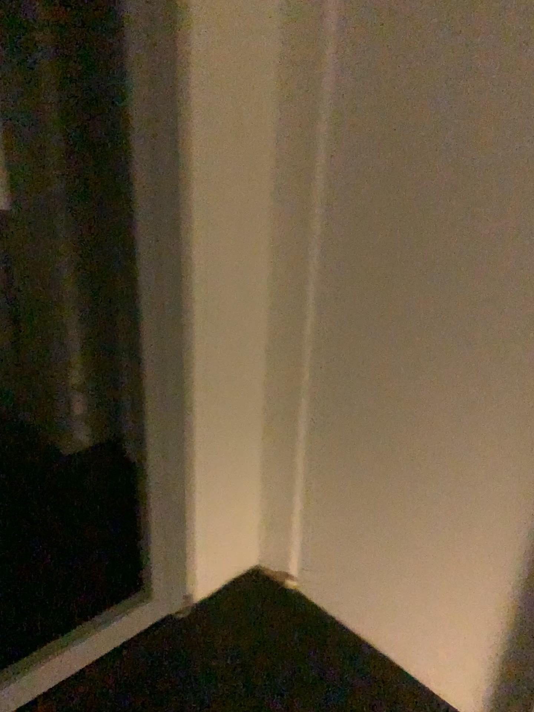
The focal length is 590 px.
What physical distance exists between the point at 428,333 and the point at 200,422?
0.71 meters

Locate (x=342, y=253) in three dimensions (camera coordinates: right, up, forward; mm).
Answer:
(185, 231, 1438)

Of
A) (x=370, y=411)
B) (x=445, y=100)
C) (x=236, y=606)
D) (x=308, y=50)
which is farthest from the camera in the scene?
(x=236, y=606)

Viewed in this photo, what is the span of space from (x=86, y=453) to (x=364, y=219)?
5.75 ft

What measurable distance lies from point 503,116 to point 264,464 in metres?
1.17

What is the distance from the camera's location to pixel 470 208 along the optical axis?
1.18m

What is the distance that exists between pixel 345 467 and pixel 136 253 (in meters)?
0.79

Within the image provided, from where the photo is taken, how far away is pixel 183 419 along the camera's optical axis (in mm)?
1632

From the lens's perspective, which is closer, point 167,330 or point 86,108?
point 167,330

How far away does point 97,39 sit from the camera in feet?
6.61

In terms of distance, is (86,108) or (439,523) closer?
(439,523)

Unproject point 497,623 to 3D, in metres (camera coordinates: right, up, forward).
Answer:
(0.54, -0.64, 1.39)

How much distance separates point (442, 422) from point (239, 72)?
0.95 m

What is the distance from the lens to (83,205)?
92.3 inches

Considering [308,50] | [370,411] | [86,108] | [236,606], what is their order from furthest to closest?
1. [86,108]
2. [236,606]
3. [370,411]
4. [308,50]

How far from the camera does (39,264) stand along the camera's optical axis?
2.35m

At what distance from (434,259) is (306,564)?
106cm

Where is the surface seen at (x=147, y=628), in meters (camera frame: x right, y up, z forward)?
(-0.35, -0.83, 1.76)

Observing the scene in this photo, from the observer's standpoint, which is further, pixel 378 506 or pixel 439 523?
pixel 378 506

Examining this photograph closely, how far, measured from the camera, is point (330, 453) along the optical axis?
5.38 feet

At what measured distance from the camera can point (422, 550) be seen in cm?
149

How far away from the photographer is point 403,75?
1.22 metres

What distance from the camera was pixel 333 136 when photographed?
53.7 inches
